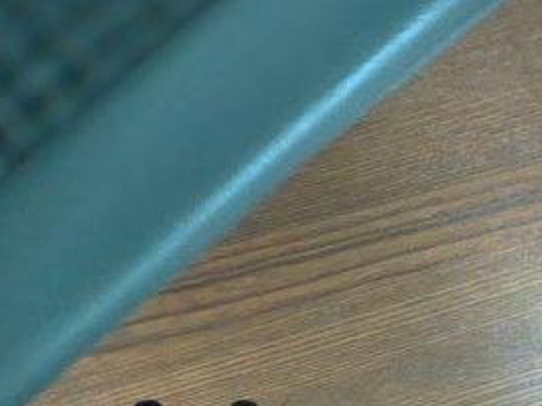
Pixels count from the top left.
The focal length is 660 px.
how far away is point (506, 88) from the camera in this shot
[inches] Leave out the unit.
13.8
How far off is point (453, 118) from whoever took this picture in inches? Leave out the unit.
13.7
Give me the depth of point (386, 271). [inches] Leave out the unit.
13.1
